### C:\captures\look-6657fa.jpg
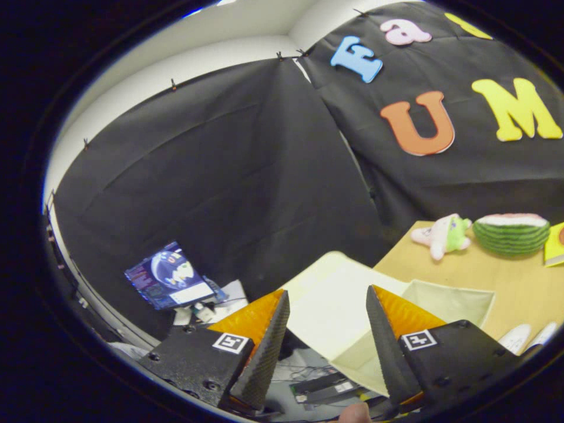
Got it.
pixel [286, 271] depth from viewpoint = 102 centimetres
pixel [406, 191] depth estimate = 78 centimetres
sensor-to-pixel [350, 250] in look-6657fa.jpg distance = 101 centimetres
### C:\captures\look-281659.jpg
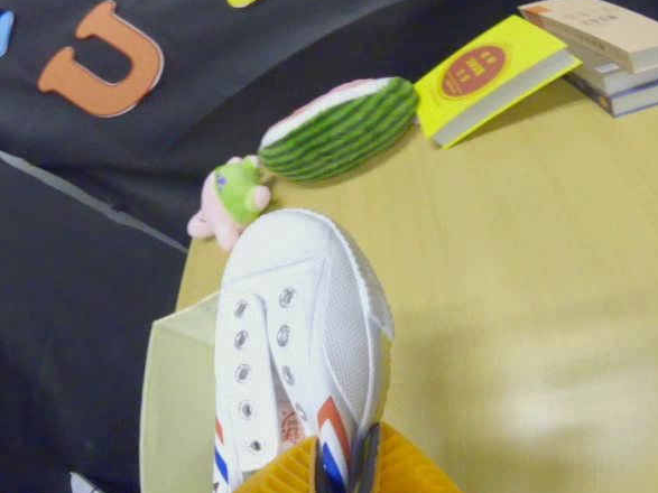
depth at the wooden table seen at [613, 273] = 28 centimetres
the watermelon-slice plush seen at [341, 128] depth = 52 centimetres
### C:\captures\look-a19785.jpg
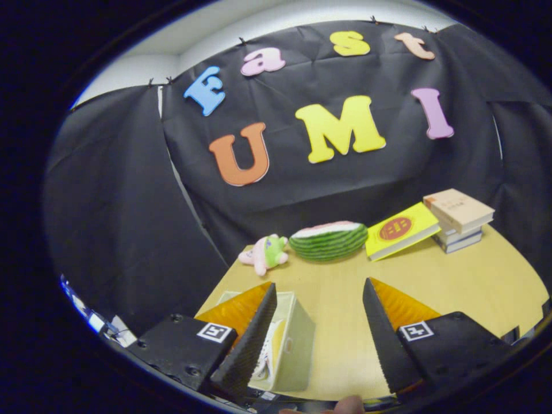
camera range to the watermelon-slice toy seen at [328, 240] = 59 centimetres
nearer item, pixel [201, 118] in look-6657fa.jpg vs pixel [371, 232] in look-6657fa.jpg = pixel [201, 118] in look-6657fa.jpg
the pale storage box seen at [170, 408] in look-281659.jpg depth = 39 centimetres
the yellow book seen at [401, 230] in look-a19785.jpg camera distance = 52 centimetres
